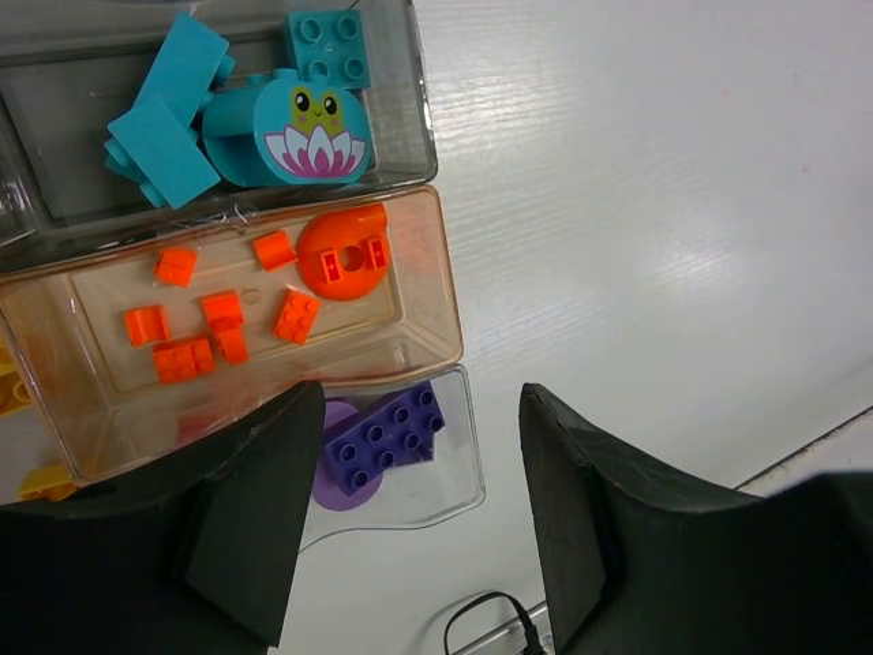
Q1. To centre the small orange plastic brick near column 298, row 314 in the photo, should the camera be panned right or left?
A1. left

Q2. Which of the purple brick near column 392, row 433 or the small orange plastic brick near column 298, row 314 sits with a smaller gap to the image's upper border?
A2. the small orange plastic brick

